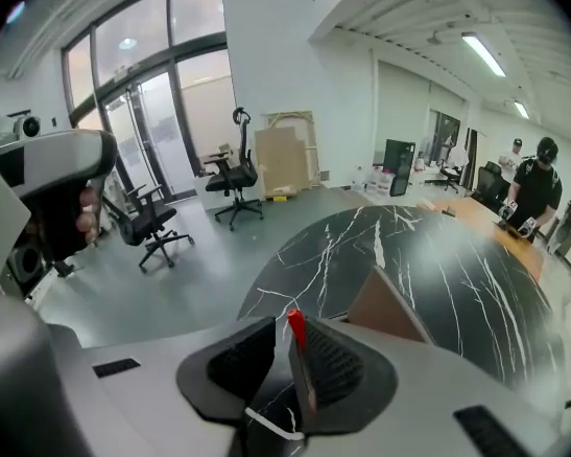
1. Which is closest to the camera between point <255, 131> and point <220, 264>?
point <220, 264>
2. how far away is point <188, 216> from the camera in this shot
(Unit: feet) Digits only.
7.5
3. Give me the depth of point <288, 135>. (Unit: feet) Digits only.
7.8
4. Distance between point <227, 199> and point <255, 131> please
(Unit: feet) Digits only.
3.7
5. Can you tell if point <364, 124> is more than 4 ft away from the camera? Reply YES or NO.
YES.
